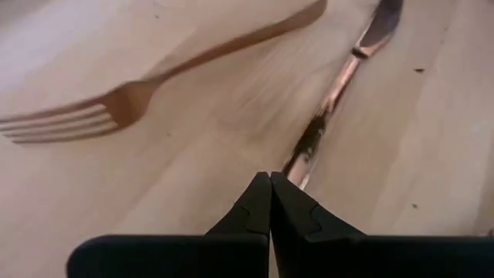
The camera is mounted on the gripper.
Compute the depth of the fork at pixel x=116, y=109 in camera coordinates. Report lengths in inches. A rough figure will do. Spell it out. Answer: Five inches.
in gripper frame, up/down to the fork at pixel x=116, y=109, in inches? A rough figure will do. Spell it out. Answer: Up: one inch.
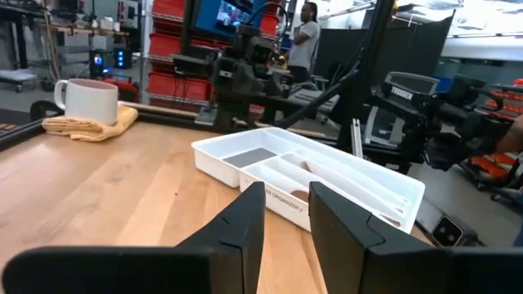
Compute the depth of the tray at pixel x=310, y=175 in camera coordinates. Report lengths in inches. A rough figure will do. Spell it out. Answer: Twenty inches.
